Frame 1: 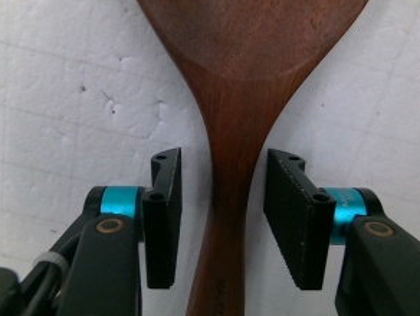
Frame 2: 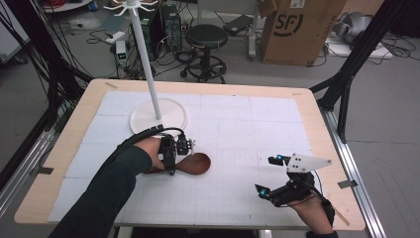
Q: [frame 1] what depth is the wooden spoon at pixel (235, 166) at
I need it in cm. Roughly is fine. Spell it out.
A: nine centimetres
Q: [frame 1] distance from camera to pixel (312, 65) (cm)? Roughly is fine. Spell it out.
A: eight centimetres
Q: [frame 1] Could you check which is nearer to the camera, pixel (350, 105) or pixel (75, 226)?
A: pixel (75, 226)
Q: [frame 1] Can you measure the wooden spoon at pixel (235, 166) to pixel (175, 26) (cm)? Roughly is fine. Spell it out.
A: four centimetres
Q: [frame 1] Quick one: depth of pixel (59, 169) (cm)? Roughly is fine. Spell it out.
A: eleven centimetres
